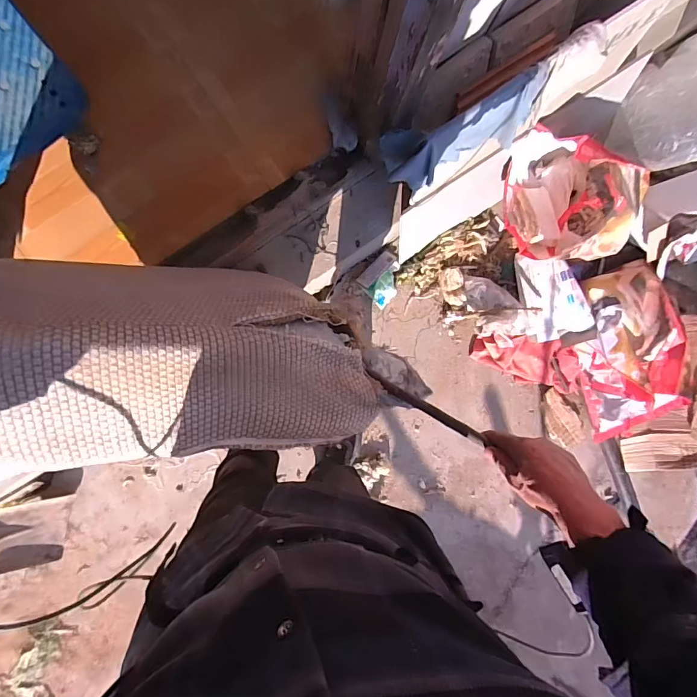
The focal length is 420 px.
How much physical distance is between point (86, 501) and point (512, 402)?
1.34 m

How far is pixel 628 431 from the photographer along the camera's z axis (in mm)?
1387

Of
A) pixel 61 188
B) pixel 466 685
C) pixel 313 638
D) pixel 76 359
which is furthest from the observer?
pixel 61 188

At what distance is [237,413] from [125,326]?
0.18 metres

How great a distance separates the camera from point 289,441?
622mm

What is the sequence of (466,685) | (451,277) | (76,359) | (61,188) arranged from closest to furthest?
(466,685), (76,359), (61,188), (451,277)

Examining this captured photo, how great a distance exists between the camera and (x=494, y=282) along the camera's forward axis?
4.213 ft

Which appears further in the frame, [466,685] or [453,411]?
[453,411]

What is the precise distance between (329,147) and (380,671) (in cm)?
109.5

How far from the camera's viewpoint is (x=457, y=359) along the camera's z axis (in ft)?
4.42

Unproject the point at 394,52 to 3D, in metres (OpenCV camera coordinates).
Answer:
(0.074, -0.480, 0.689)

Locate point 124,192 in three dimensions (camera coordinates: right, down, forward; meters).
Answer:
(-0.552, -0.385, 1.038)

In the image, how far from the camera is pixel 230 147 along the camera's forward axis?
3.469ft

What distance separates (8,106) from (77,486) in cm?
98.9

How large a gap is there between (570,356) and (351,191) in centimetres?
83.2

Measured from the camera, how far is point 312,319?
625 mm

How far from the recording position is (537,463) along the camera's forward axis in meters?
0.51

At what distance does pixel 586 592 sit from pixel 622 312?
100.9 centimetres

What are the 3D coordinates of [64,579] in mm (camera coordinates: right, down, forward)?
(-847, 688, 1250)

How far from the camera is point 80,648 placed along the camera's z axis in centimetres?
128.2

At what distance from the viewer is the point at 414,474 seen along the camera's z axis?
1370mm

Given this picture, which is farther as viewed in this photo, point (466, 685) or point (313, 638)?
point (313, 638)

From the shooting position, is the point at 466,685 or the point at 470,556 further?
the point at 470,556
